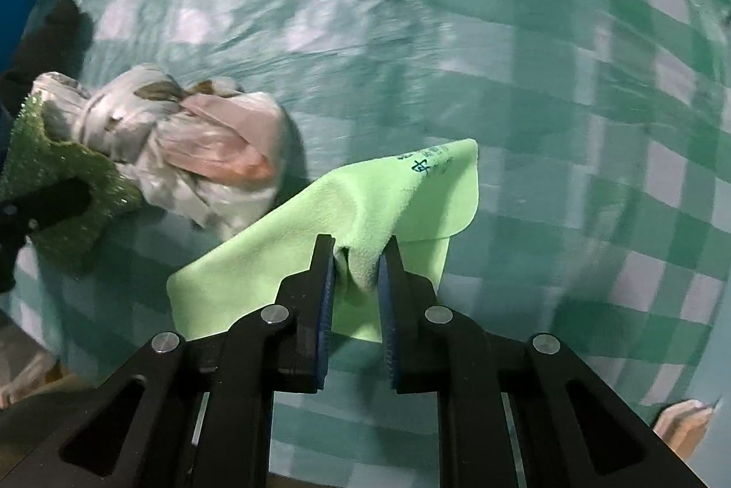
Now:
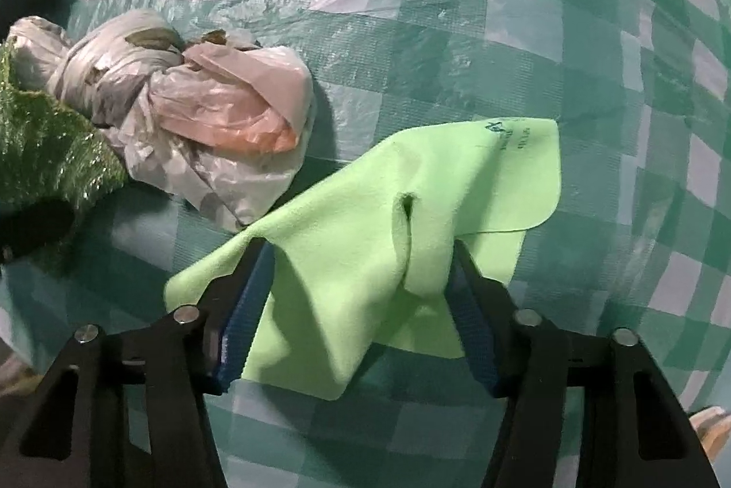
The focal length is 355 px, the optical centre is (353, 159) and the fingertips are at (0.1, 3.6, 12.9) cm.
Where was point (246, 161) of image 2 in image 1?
[236, 186]
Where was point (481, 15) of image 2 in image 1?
[436, 48]
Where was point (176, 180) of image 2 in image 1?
[182, 203]
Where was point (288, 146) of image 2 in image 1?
[267, 174]
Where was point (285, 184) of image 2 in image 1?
[268, 201]
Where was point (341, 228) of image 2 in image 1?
[297, 240]
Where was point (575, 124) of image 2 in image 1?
[523, 140]
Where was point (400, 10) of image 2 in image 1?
[364, 47]
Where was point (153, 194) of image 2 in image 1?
[166, 215]
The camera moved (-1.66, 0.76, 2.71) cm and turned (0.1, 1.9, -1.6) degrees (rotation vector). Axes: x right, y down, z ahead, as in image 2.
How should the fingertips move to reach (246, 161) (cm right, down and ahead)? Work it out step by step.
In image 1: (236, 186)
Lens distortion: too large to triangulate
Estimated depth: about 11.3 cm
Right of the camera = (x - centre x) * depth / focal length = (246 - 353) * 11.3 / 355 = -3.4 cm
Down from the camera = (y - centre y) * depth / focal length = (161 - 159) * 11.3 / 355 = 0.1 cm
From the fingertips = (right, down, depth) - fingertips = (-3.4, 0.1, 11.3) - (0.1, 3.6, 12.9) = (-3.5, -3.5, -1.6) cm
Between the fingers? no
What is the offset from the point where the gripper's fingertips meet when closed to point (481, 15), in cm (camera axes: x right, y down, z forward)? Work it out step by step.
In image 1: (436, 48)
Lens distortion: too large to triangulate
Estimated depth: about 12.4 cm
Right of the camera: about 5.0 cm
Down from the camera: about -5.6 cm
From the fingertips = (right, down, depth) - fingertips = (5.0, -5.6, 12.4) - (0.1, 3.6, 12.9) = (4.9, -9.2, -0.5) cm
Between the fingers? no
